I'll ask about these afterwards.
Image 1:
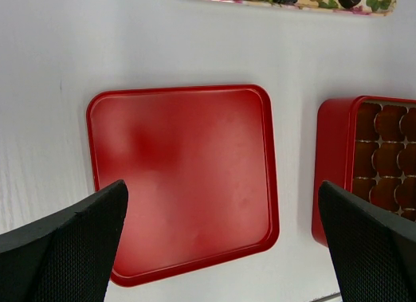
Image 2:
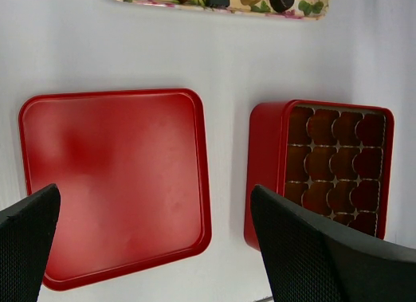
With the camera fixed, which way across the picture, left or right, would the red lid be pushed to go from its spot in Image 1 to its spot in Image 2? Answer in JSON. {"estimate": "left"}
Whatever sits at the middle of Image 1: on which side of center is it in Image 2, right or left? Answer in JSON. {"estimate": "left"}
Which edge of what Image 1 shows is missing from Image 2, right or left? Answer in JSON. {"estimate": "left"}
